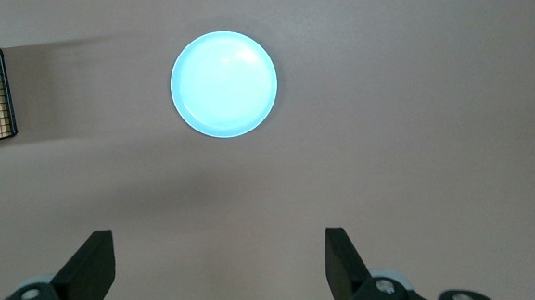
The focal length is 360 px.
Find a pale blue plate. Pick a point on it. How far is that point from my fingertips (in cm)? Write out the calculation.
Where the fingertips would meet: at (219, 235), depth ~ 16.4 cm
Pale blue plate: at (223, 76), depth ~ 63.3 cm
Ahead = object depth - fingertip depth = 63.3 - 16.4 = 46.9 cm
Right of the fingertips ~ -2.3 cm
Down from the fingertips ~ -11.0 cm
Total distance = sqrt(ahead**2 + right**2 + down**2) = sqrt(46.9**2 + (-2.3)**2 + (-11.0)**2) = 48.2 cm
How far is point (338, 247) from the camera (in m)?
0.129
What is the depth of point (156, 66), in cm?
63.2
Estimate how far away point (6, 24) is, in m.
0.623
